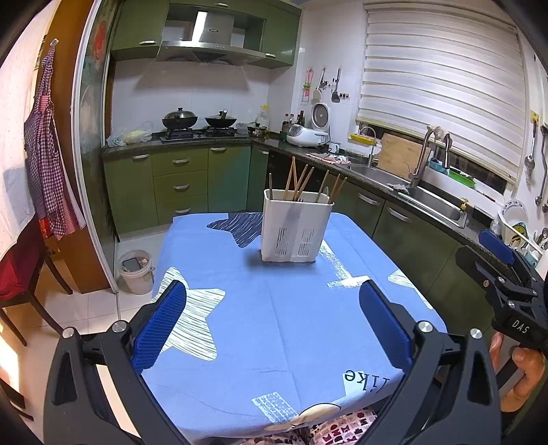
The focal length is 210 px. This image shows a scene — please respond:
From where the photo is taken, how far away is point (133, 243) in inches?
60.52

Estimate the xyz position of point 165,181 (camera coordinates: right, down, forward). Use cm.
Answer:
(-85.4, -34.0, 152.2)

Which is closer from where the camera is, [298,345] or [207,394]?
[207,394]

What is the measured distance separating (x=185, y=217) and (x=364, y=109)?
163.8 centimetres

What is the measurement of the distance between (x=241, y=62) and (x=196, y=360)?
2.324 m

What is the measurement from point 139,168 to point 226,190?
813 mm

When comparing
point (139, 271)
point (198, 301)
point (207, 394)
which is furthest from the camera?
point (139, 271)

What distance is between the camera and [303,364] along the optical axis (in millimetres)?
273

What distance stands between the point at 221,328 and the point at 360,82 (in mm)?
1930

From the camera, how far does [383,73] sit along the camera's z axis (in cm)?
119.6

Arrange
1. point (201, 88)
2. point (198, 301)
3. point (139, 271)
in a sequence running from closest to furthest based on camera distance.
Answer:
point (198, 301)
point (139, 271)
point (201, 88)

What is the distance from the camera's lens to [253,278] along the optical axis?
43.8cm

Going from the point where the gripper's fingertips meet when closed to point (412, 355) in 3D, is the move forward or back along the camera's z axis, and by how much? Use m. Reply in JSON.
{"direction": "back", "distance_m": 0.076}

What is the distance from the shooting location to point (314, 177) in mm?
1264

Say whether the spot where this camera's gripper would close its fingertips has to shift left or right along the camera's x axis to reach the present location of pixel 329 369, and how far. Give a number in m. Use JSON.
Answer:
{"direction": "right", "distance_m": 0.090}

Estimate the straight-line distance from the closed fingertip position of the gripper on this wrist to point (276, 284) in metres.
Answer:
0.311

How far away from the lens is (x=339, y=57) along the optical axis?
1.388m

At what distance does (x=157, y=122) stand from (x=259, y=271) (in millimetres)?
1951

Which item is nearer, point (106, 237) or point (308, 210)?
point (308, 210)

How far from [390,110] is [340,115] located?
1.501ft

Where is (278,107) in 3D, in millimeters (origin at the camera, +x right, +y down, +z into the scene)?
(70, -1284, 2066)

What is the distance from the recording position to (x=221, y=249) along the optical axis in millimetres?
509

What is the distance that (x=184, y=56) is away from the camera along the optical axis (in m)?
1.325

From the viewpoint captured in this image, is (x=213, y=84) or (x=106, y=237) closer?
(x=106, y=237)

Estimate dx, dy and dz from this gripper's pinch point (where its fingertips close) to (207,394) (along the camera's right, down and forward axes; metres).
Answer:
(-0.090, 0.201, 0.081)

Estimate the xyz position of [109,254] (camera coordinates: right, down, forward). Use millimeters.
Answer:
(-1136, 209, 1140)

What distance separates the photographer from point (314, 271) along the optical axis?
18.80 inches
